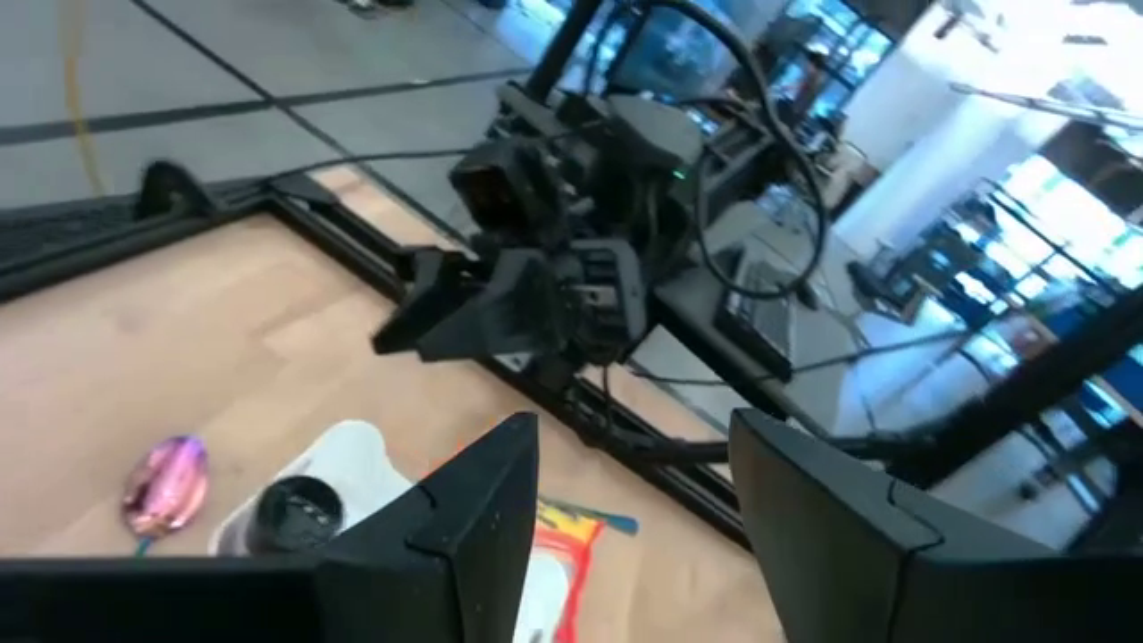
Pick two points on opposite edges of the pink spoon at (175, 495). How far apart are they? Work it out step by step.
Actual size ≈ 4.7 cm
Opposite edges: (142, 462), (195, 515)
Size in pixels = √((195 − 142)² + (515 − 462)²) = 75 px
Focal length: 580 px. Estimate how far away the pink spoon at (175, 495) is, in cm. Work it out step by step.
Depth = focal length × actual size / size in pixels = 580 × 4.7 / 75 = 36.3 cm
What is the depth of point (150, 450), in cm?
38.8
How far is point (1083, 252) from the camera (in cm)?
436.5
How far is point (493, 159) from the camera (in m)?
0.325
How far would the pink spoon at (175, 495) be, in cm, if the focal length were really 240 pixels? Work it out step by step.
Depth = focal length × actual size / size in pixels = 240 × 4.7 / 75 = 15.0 cm
